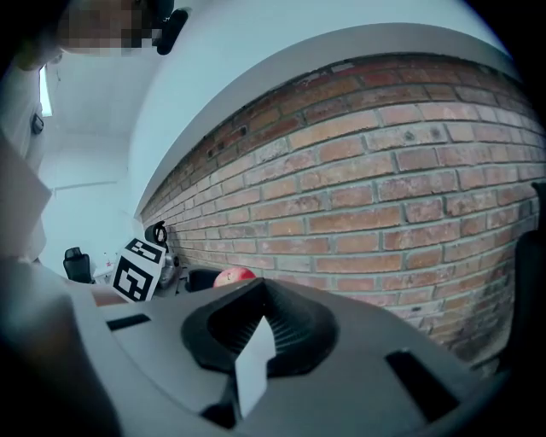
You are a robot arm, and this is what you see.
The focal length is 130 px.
Question: What's the range from the camera to the apple at pixel [235, 275] (millimeters)? Leave out the unit.
Answer: 192

Question: What's the range from the camera to the spot at [380, 257] (millimeters)? Leave out the unit.
Answer: 252

Question: What's the range from the camera to the spot at [310, 197] (millimeters)? Leave out the unit.
Answer: 322

Question: What's the range from the camera to the spot at [169, 166] (millimeters)? Leave out the unit.
Answer: 543

